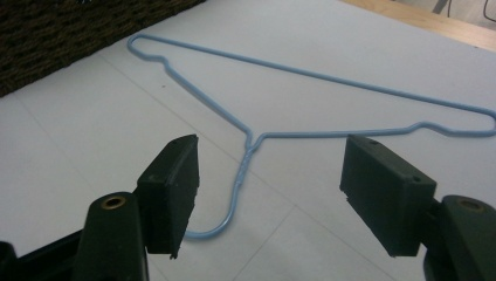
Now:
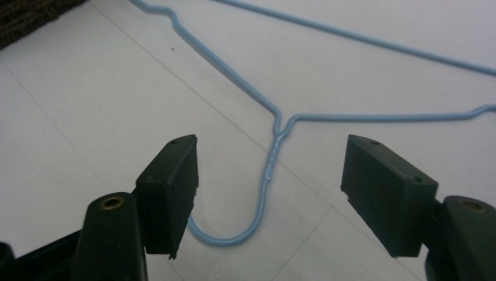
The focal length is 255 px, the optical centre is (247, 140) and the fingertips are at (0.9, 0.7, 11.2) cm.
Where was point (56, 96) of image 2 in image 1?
[61, 123]
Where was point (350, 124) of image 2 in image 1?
[310, 139]
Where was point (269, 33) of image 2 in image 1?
[244, 73]
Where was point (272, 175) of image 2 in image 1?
[242, 181]
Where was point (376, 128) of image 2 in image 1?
[331, 142]
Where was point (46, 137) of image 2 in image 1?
[48, 155]
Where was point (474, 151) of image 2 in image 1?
[413, 158]
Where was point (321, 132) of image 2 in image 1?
[285, 146]
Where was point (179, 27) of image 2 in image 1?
[170, 70]
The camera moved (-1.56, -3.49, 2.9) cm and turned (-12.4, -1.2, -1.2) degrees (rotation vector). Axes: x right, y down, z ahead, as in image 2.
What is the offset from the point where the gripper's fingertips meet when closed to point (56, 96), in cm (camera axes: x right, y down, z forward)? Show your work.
In image 1: (61, 123)
Lens distortion: small
Corrected for the turn = (61, 123) rotated by (12.4, 1.2, 1.2) degrees = (63, 63)
Shift in y = 63 − 96 = -33 px
Pixels from centre = 63 − 140 = -77 px
Depth = (focal length × move down − pixels from centre × move ahead) ÷ shift = (255 × (-3.49) − (-77) × 2.9) ÷ (-33) = (-889.95 − (-223.3)) ÷ (-33) = -666.65 ÷ (-33) = 20.2 cm
Right of the camera ≈ -15.3 cm
Down from the camera ≈ -3.5 cm
Offset = (right, down, depth) − fingertips = (-15.3, -3.5, 20.2) − (0.9, 0.7, 11.2) = (-16.2, -4.2, 9.0) cm
If I closed now, would that point be between the fingertips? no
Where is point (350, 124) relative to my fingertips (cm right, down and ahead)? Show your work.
In image 1: (310, 139)
Lens distortion: small
Corrected for the turn = (310, 139) rotated by (12.4, 1.2, 1.2) degrees = (318, 84)
Shift in y = 84 − 124 = -40 px
Pixels from centre = 84 − 140 = -56 px
Depth = (focal length × move down − pixels from centre × move ahead) ÷ shift = (255 × (-3.49) − (-56) × 2.9) ÷ (-40) = (-889.95 − (-162.4)) ÷ (-40) = -727.55 ÷ (-40) = 18.2 cm
Right of the camera = (x − centre x) × depth ÷ focal length = (350 − 247) × 18.2 ÷ 255 = 7.4 cm
Down from the camera = (y − centre y) × depth ÷ focal length = (124 − 140) × 18.2 ÷ 255 = -1.1 cm
Offset = (right, down, depth) − fingertips = (7.4, -1.1, 18.2) − (0.9, 0.7, 11.2) = (6.5, -1.8, 7.0) cm
If I closed now, would that point be between the fingertips? no
